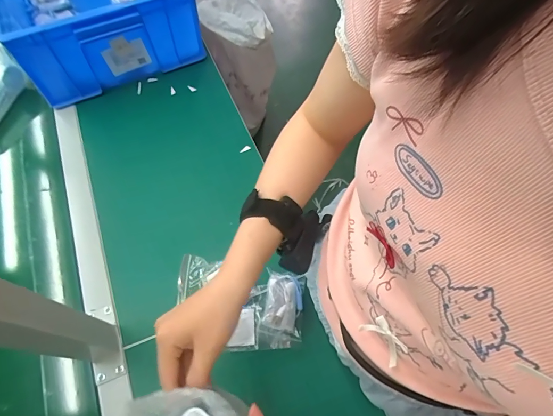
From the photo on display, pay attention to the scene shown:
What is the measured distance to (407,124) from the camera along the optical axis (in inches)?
8.00

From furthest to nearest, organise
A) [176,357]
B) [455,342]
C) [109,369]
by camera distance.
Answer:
[109,369], [176,357], [455,342]

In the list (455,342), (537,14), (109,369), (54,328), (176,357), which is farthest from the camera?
(109,369)

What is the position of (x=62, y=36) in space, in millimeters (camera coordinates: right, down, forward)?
(-360, -287, 572)

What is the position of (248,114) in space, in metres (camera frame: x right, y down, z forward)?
(-0.103, -0.346, 1.285)

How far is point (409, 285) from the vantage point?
248mm

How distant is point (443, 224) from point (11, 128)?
32.77 inches

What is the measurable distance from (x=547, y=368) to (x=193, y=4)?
0.731 meters

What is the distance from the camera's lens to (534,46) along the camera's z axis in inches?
5.62

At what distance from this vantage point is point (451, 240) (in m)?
0.194

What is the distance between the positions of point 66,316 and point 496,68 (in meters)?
0.427

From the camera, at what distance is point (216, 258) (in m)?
0.918

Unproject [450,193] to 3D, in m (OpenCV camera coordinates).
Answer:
(0.094, -0.008, 0.192)

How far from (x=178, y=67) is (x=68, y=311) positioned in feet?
1.803

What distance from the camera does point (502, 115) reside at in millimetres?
160

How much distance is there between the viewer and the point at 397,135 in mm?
211

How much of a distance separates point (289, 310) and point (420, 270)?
306 millimetres

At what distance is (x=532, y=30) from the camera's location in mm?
142

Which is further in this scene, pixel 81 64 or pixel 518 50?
pixel 81 64

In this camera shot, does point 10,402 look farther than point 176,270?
No

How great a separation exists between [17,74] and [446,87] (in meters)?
0.819

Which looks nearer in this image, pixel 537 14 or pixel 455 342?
pixel 537 14

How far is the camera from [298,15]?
219.8cm
